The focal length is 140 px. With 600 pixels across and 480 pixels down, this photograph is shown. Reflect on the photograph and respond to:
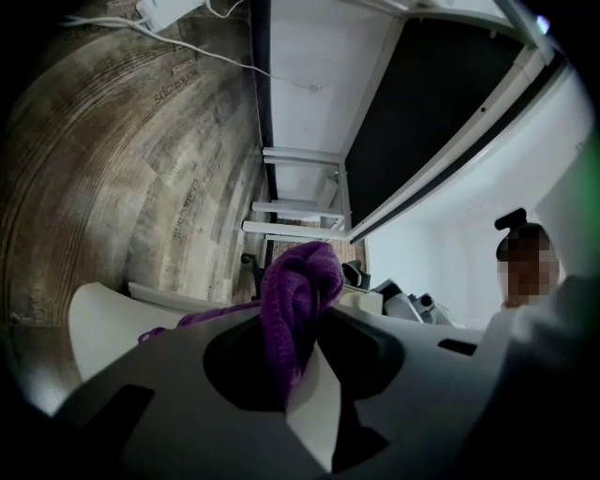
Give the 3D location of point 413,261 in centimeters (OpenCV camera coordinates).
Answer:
(185.5, 42.4, 195.1)

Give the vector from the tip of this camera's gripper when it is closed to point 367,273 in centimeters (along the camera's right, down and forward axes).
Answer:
(93.8, 48.0, 173.9)

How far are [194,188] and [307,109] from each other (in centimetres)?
90.4

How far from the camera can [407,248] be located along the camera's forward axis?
6.578ft

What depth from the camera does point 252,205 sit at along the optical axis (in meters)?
1.006

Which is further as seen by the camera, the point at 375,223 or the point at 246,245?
the point at 246,245

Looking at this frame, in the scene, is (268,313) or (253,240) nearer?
(268,313)

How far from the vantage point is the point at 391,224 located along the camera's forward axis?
2110 millimetres

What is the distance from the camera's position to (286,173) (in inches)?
55.81

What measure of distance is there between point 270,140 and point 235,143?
559 mm

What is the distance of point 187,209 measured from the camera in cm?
34.5

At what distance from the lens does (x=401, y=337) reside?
46mm

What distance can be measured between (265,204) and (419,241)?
2591mm

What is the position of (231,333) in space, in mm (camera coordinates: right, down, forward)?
(-32, 45, 54)

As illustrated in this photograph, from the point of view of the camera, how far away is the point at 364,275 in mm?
1208

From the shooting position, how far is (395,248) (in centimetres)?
198.4

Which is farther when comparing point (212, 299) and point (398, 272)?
point (398, 272)

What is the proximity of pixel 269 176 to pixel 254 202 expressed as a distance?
519 mm

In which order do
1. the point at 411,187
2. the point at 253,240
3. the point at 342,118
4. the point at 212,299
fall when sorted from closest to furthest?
the point at 411,187
the point at 212,299
the point at 342,118
the point at 253,240

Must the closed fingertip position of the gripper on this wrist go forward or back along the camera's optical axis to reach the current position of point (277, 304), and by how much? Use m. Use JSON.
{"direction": "back", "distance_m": 0.039}

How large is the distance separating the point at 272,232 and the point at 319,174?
87.5 centimetres

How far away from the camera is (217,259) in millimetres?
551

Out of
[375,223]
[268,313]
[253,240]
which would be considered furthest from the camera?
[253,240]

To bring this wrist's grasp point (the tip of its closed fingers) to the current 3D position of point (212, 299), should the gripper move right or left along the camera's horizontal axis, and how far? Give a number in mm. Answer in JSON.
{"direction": "left", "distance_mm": 372}

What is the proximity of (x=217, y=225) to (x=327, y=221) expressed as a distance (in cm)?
112.8

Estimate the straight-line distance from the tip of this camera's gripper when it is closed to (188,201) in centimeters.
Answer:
43.1

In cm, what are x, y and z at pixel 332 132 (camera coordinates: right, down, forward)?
(24.5, -78.6, 94.0)
